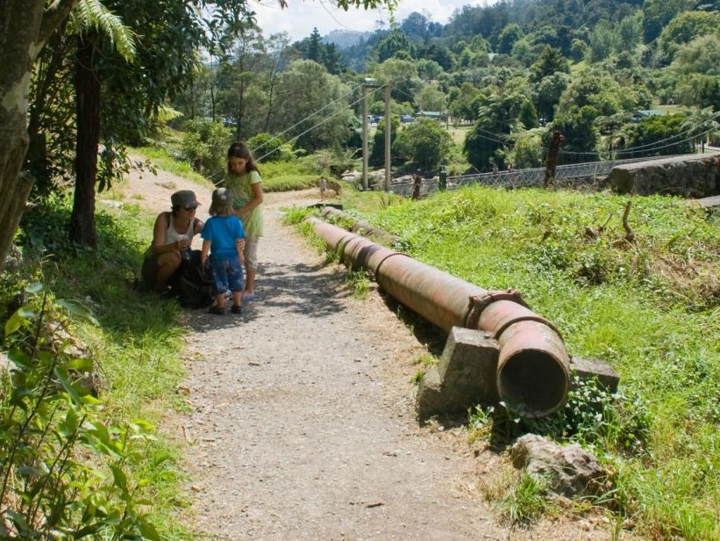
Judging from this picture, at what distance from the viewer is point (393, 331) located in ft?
23.7

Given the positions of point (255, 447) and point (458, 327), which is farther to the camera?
point (458, 327)

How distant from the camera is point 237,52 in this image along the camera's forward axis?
46.9m

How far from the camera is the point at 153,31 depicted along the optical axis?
861cm

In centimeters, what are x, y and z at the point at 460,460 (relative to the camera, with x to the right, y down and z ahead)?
(61, 115, 472)

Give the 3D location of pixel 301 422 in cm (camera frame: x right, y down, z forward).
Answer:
(-40, 103, 523)

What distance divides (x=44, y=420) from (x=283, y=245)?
10.3 meters

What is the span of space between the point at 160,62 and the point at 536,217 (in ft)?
17.6

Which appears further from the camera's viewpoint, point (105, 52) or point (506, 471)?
point (105, 52)

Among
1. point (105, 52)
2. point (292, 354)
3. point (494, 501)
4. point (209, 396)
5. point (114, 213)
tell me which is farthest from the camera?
point (114, 213)

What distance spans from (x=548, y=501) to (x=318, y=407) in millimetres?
1940

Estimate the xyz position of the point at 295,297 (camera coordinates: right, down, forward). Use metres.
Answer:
(-0.74, 0.31, 8.88)

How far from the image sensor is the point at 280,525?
12.9 feet

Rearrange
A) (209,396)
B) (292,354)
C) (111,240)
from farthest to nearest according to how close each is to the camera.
(111,240), (292,354), (209,396)

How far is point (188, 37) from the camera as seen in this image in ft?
28.2

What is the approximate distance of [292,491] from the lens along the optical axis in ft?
14.0

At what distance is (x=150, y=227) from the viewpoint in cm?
1310

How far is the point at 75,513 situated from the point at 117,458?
0.72 m

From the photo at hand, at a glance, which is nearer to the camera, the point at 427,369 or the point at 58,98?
the point at 427,369

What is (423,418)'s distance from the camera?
5.27 metres

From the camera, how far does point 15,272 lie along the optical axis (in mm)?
4778

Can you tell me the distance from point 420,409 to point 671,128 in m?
48.5

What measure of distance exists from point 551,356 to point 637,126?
52412 mm
